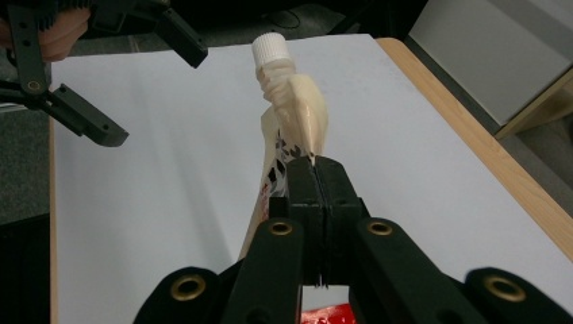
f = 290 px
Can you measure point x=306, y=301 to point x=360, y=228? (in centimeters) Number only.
22.1
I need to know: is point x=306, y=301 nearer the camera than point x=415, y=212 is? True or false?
True
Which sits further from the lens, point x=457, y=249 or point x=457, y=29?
point x=457, y=29
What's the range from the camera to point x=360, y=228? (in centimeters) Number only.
7.1
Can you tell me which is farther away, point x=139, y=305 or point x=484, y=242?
point x=484, y=242
